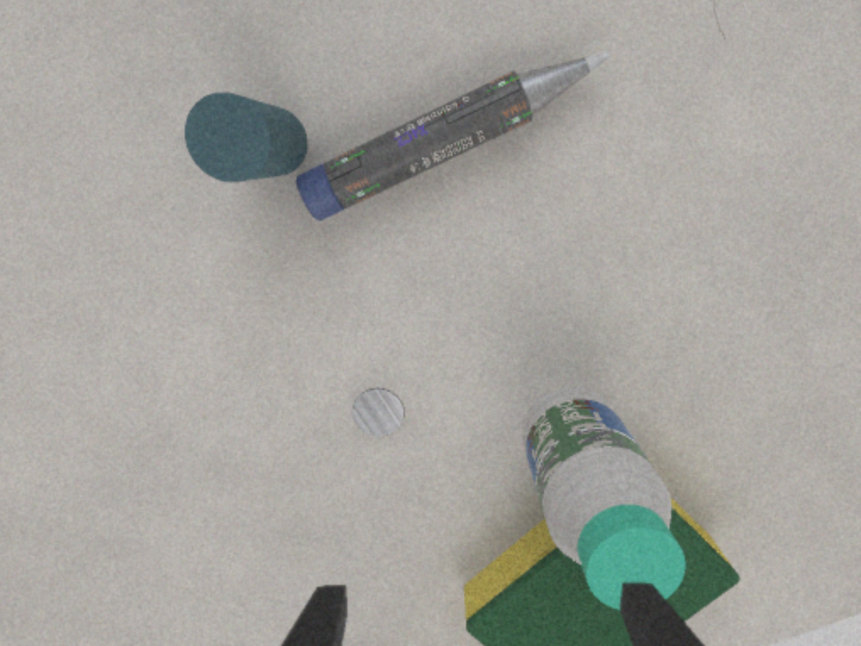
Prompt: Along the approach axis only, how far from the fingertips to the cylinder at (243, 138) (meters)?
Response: 0.091 m.

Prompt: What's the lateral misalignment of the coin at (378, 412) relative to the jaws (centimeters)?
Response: 3.6 cm to the left.

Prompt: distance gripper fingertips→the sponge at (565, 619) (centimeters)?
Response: 16.2 cm.

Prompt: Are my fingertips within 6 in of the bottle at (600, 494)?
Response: Yes.

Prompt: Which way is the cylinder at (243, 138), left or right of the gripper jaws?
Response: Left.

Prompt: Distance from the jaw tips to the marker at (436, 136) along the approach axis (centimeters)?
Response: 12.9 cm.

